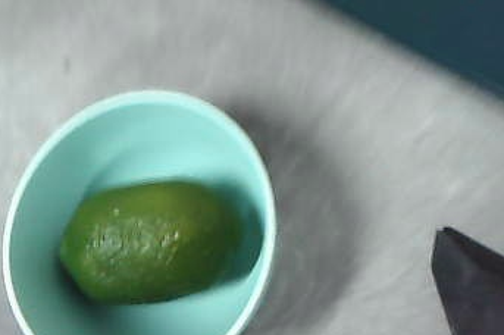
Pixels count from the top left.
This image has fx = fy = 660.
Does the avocado fit in 2 cm of space side to side?
[A] No
[B] Yes

A

length the avocado please
[A] 13.0 cm
[B] 8.3 cm

B

What distance is there between the teal bowl seen at column 38, row 227 and the avocado seen at column 150, row 240?
[A] 0.8 cm
[B] 1.6 cm
[C] 5.8 cm
[D] 3.0 cm

C

Guess how far the avocado is from the lens.
[A] 64.4 cm
[B] 26.8 cm
[C] 17.3 cm
[D] 41.5 cm

B

